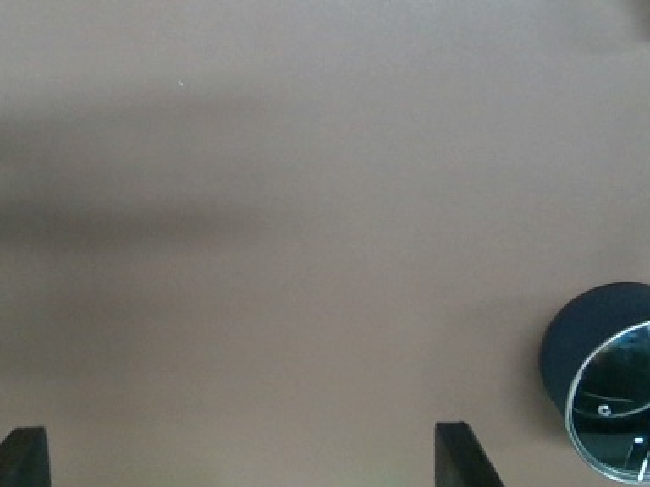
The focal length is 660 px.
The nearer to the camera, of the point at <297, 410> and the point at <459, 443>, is the point at <459, 443>.
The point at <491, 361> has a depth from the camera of 68.0 centimetres.
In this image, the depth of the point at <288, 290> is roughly 64.4 centimetres.
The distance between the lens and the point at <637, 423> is 65.3 centimetres.
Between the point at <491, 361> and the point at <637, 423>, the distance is 14.3 centimetres.
